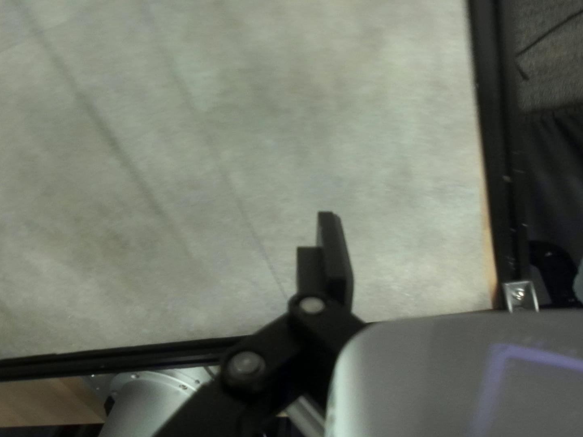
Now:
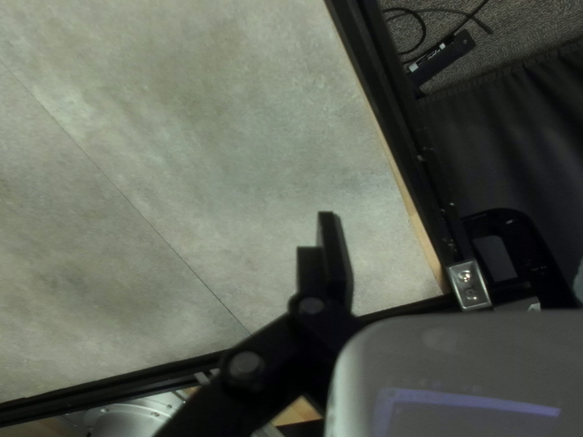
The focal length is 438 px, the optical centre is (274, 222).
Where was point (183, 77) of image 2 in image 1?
[316, 72]
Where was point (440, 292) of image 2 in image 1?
[490, 305]
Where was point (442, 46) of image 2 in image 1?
hidden
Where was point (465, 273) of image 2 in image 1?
[519, 292]
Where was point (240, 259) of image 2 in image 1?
hidden
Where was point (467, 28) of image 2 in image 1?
hidden
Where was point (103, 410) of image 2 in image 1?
[133, 375]
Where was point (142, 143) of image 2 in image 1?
[258, 125]
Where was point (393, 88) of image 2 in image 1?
[502, 112]
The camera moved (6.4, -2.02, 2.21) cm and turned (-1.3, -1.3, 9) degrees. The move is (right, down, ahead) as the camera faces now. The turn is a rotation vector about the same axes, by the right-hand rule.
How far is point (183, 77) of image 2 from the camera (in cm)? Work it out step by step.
In image 1: (316, 72)
Lens distortion: small
With the camera's turn undone = (316, 72) rotated by (1.3, 1.3, -9) degrees = (301, 55)
Parallax in x = 301 − 183 = 118 px
Pixels from centre = 301 − 274 = 27 px
Depth = (focal length × move right − pixels from centre × move ahead) / parallax = (438 × 6.4 − 27 × 2.21) / 118 = (2803.2 − 59.67) / 118 = 2743.53 / 118 = 23.3 cm
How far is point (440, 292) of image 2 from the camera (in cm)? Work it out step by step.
In image 1: (490, 305)
Lens distortion: small
With the camera's turn undone = (490, 305) rotated by (1.3, 1.3, -9) degrees = (511, 260)
Parallax in x = 511 − 440 = 71 px
Pixels from centre = 511 − 274 = 237 px
Depth = (focal length × move right − pixels from centre × move ahead) / parallax = (438 × 6.4 − 237 × 2.21) / 71 = (2803.2 − 523.77) / 71 = 2279.43 / 71 = 32.1 cm
